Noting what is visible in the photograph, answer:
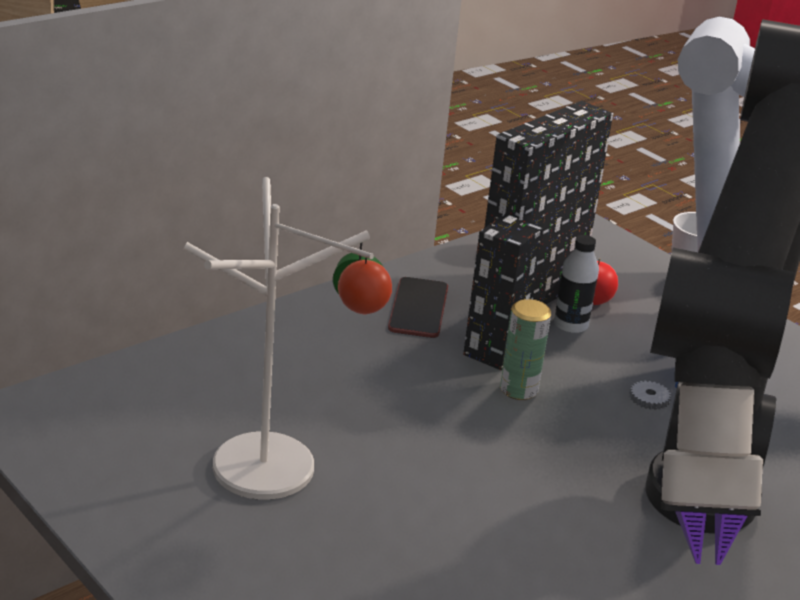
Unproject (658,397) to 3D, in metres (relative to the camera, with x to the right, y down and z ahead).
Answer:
(0.357, 0.135, 1.890)

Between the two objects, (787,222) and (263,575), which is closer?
(787,222)

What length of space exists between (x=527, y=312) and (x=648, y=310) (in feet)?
1.21

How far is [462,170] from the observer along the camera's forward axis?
4.23 m

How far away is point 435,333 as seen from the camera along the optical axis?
198.8 centimetres

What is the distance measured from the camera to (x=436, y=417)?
182.1 centimetres

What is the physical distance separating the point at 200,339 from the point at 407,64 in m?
0.81

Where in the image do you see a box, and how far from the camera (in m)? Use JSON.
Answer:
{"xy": [551, 182], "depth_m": 1.962}

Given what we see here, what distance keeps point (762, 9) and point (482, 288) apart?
345.2 cm

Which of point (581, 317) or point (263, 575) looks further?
point (581, 317)

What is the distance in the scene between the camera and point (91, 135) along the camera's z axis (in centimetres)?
212.9

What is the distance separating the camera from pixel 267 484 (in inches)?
64.89

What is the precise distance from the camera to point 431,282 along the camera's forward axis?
2113 millimetres

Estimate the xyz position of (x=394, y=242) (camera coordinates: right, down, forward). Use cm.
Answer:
(-1.1, -11.4, 270.1)

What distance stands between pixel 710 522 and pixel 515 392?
1.104 ft

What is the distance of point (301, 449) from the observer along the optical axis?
1713 mm

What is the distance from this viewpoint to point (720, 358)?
1288mm

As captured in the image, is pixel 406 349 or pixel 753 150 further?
pixel 406 349

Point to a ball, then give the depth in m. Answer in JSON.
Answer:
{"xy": [365, 287], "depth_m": 1.407}
